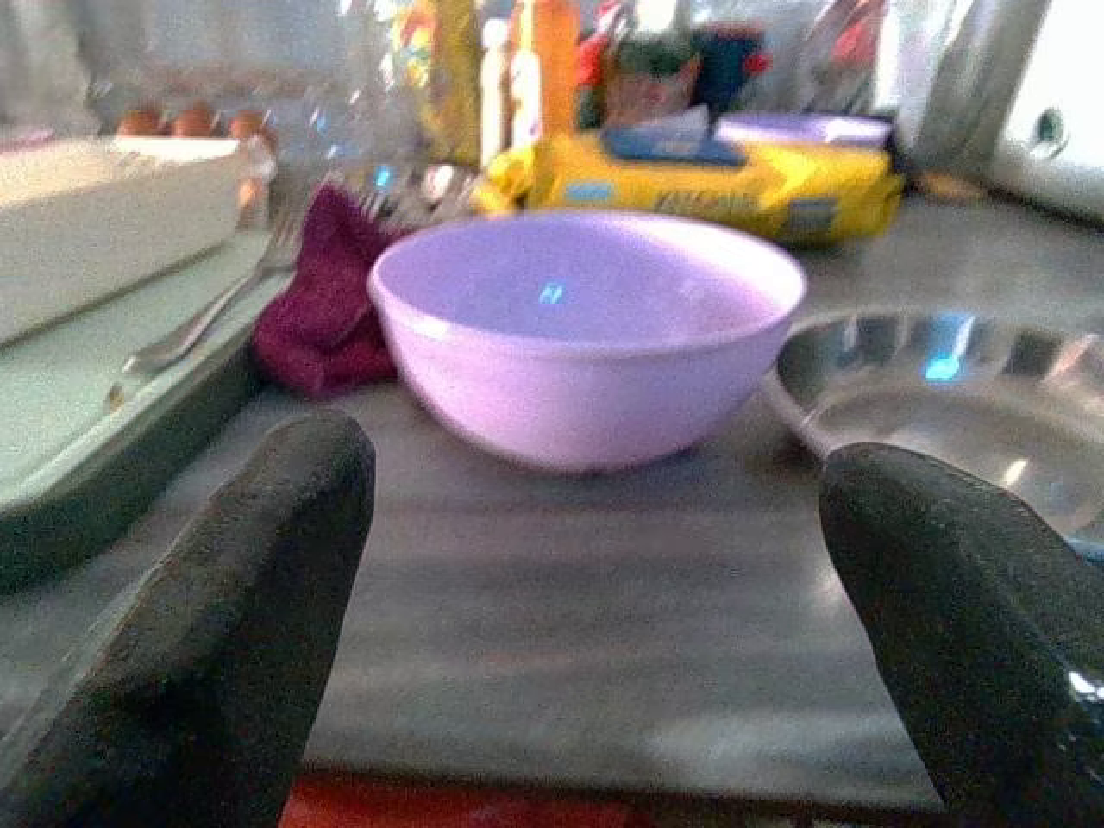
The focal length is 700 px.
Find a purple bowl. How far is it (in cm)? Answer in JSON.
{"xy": [583, 328], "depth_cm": 27.4}
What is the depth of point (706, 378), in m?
0.194
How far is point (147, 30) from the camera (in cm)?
68.3
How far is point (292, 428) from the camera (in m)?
0.088
